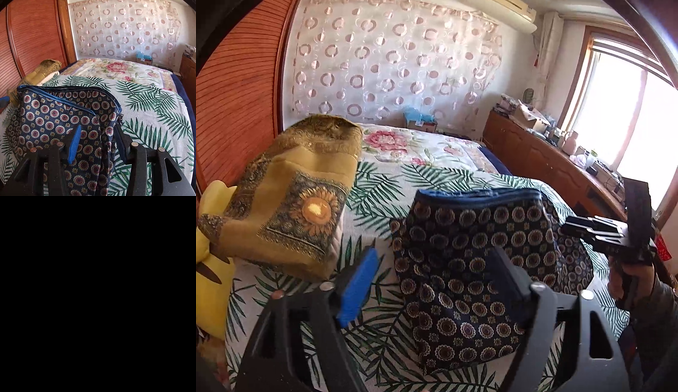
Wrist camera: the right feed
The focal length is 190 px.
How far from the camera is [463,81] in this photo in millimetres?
1671

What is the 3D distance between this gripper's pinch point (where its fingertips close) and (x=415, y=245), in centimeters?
5.6

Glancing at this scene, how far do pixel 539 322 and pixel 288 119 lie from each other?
7.572ft

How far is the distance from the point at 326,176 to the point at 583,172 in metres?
1.536

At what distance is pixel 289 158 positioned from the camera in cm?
18.9

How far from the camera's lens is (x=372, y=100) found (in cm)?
161.7

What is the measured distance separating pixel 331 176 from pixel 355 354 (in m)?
0.192

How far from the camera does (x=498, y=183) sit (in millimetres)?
392

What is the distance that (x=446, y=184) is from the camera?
0.334 m

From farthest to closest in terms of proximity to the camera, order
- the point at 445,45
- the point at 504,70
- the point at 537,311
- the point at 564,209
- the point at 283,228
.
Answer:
the point at 504,70 → the point at 445,45 → the point at 564,209 → the point at 283,228 → the point at 537,311

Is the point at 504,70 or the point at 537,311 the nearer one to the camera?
the point at 537,311

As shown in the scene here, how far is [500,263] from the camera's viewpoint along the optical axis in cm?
8.9

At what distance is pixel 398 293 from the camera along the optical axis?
0.165m

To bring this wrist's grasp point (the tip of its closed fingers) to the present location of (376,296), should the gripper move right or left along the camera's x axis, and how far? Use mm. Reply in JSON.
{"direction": "left", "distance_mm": 52}

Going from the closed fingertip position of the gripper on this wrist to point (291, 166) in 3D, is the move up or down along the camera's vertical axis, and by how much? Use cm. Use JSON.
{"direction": "up", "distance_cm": 7.9}

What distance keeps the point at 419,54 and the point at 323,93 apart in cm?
103.6

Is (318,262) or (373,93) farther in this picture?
(373,93)

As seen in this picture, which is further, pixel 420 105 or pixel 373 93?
pixel 420 105

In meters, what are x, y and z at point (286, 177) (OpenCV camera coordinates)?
(-0.169, -0.030, 0.167)

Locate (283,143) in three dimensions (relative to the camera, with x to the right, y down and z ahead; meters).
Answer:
(-0.237, -0.095, 0.218)

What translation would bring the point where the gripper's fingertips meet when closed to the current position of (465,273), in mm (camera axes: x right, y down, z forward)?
(33, 35, 44)

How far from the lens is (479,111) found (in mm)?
1939

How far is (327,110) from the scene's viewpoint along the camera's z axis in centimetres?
153.6

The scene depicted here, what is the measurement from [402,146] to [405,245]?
0.974m

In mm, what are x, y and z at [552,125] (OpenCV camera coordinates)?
(1239, -808, 1518)

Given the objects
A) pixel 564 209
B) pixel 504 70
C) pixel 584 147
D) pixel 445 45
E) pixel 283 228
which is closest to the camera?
pixel 283 228

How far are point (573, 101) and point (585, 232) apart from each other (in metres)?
1.925
